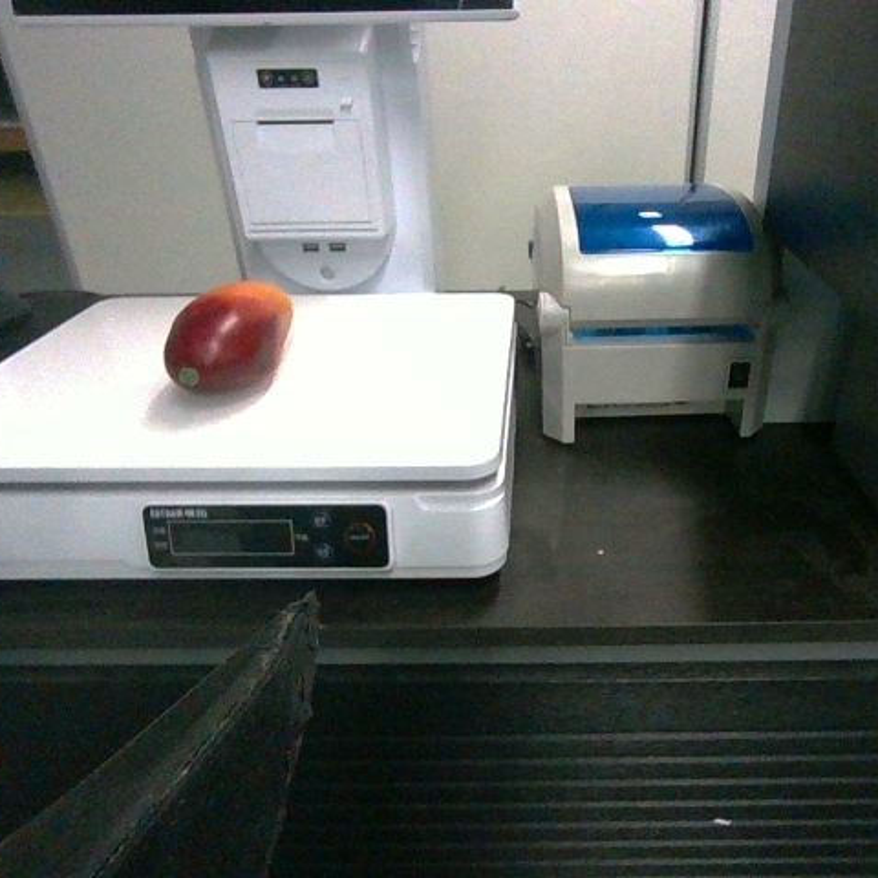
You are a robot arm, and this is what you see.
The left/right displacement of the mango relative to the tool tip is 19 cm left.
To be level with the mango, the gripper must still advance 32 cm.
